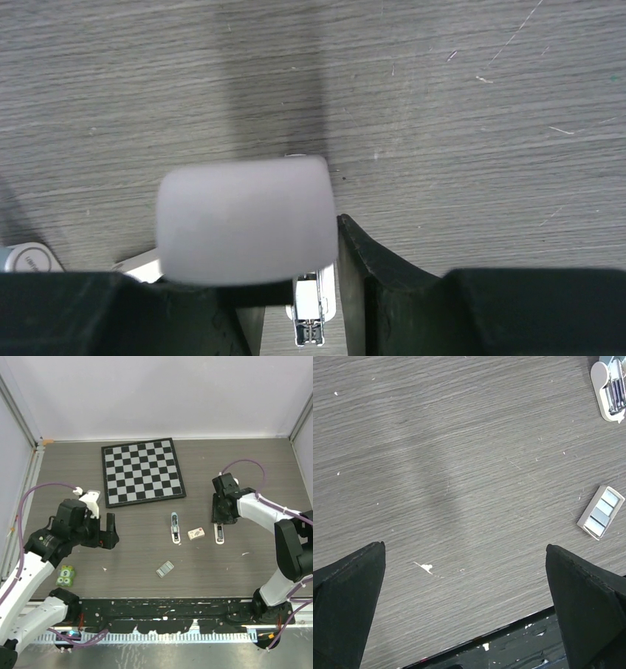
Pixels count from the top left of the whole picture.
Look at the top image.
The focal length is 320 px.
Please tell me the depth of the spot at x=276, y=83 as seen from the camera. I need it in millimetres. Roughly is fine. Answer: 142
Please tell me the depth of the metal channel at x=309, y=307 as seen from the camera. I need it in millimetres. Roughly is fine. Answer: 167
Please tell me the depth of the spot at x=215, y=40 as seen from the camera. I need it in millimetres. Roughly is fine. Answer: 134
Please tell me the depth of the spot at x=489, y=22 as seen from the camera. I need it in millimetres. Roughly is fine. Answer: 130
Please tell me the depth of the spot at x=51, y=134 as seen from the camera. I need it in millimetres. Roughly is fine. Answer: 152
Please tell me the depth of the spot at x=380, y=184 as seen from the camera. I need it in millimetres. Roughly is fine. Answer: 162
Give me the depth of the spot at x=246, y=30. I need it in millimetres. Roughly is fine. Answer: 133
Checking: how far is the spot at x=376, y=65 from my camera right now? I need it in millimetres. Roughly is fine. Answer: 138
